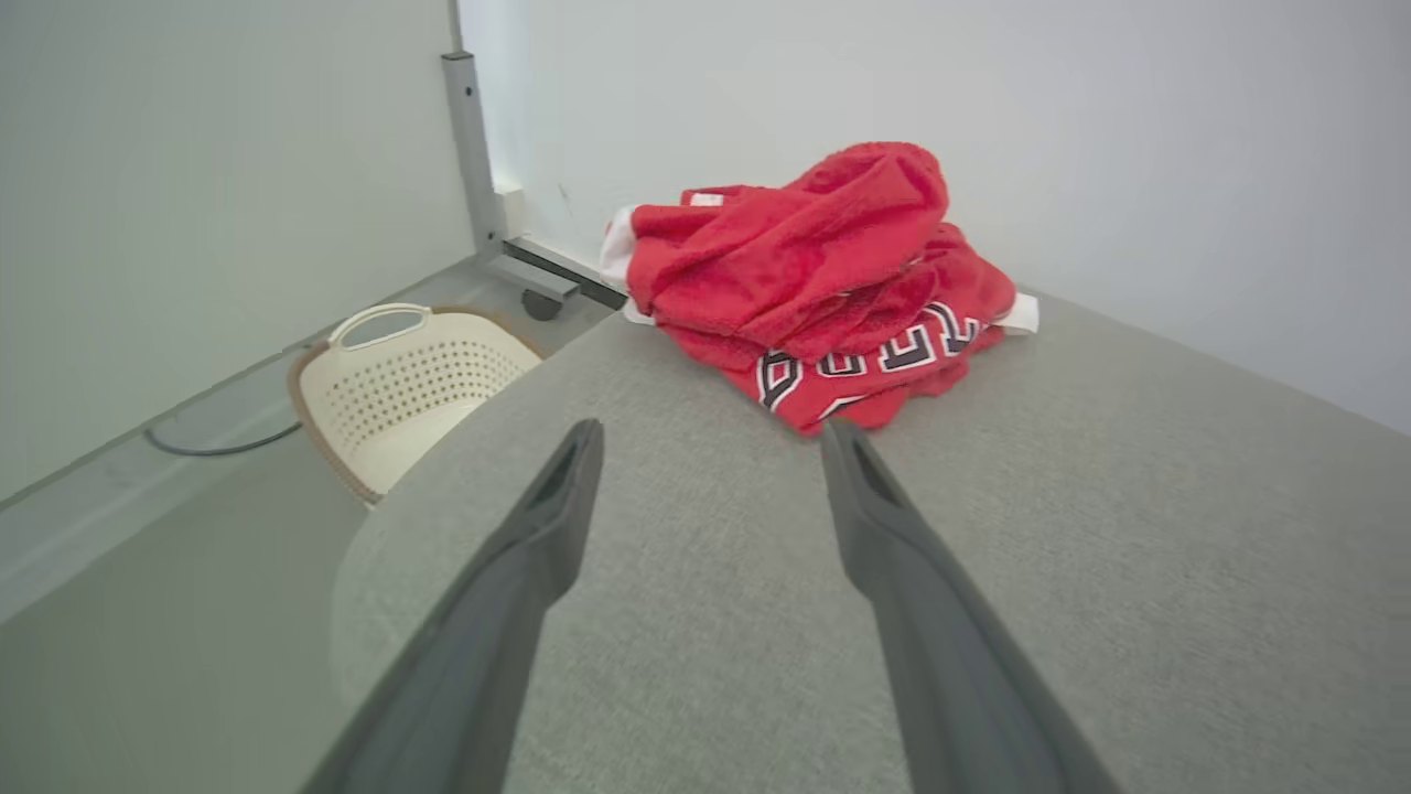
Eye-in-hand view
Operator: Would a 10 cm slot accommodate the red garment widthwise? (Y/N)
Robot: N.
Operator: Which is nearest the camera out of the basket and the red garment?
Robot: The red garment.
